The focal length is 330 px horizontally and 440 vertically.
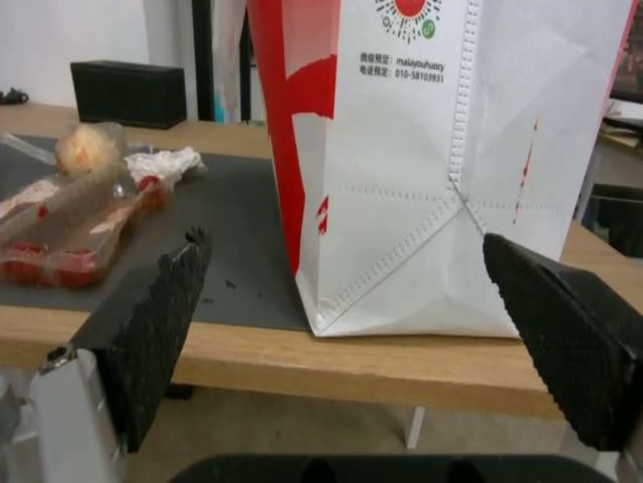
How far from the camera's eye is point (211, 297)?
12.08 inches

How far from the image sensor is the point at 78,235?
0.349m

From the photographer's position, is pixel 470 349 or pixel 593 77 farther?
pixel 470 349

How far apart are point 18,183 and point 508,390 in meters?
0.608

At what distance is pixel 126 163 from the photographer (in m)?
0.479

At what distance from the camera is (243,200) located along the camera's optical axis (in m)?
0.472

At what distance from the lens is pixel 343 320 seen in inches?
10.58

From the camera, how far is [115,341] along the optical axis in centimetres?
7.5

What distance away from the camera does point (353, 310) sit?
0.875 feet

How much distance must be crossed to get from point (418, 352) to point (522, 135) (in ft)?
0.494

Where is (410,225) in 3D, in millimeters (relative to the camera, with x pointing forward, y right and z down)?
(244, 66, -9)

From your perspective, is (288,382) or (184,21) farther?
(184,21)

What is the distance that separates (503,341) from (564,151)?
0.448 feet

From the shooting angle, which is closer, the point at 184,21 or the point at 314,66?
the point at 314,66

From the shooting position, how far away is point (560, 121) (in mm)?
231

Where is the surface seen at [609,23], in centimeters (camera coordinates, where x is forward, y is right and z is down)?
(21.7, 19.3, -11.0)

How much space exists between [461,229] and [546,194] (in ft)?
0.222

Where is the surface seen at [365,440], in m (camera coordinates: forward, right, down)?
(1.120, 0.148, 0.515)

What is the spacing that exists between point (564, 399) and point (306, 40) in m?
0.210

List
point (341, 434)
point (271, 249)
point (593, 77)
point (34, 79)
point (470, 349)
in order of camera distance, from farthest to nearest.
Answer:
point (341, 434), point (34, 79), point (271, 249), point (470, 349), point (593, 77)

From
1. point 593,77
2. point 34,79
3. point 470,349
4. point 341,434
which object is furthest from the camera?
point 341,434

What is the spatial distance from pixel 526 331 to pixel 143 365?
0.363 feet

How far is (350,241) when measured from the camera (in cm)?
25.0
